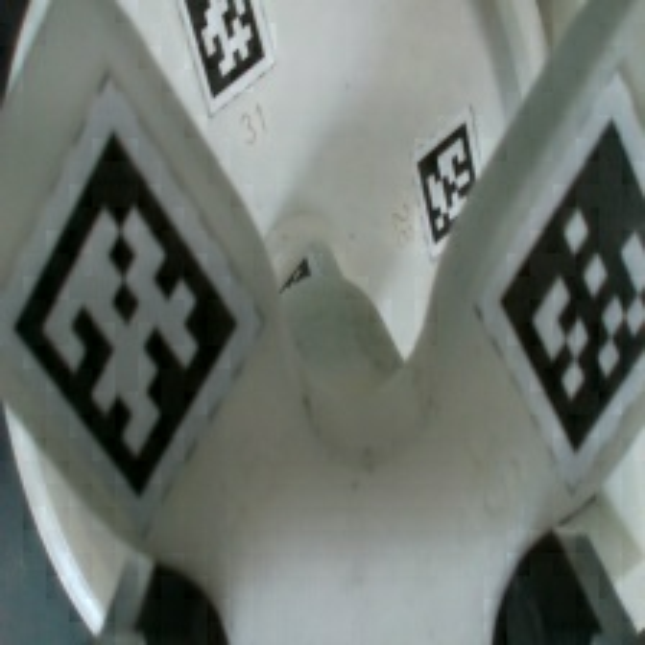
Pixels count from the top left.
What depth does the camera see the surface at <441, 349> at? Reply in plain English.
The camera sees the surface at <441, 349> at a depth of 6.5 centimetres.
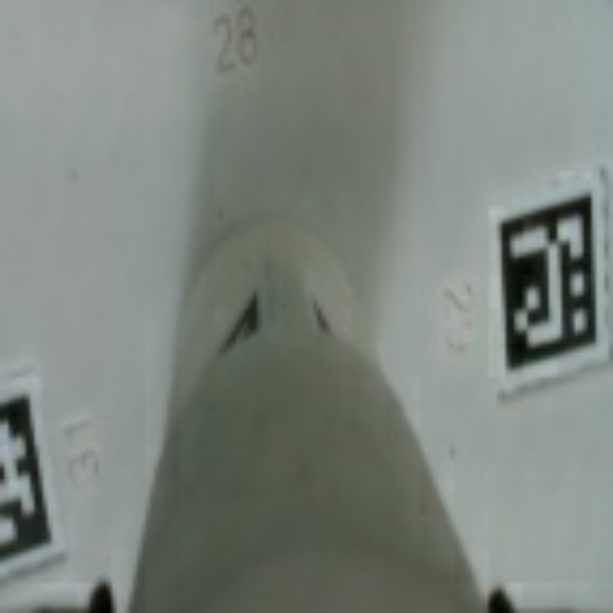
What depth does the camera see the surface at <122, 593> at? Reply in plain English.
The camera sees the surface at <122, 593> at a depth of 15.5 centimetres.
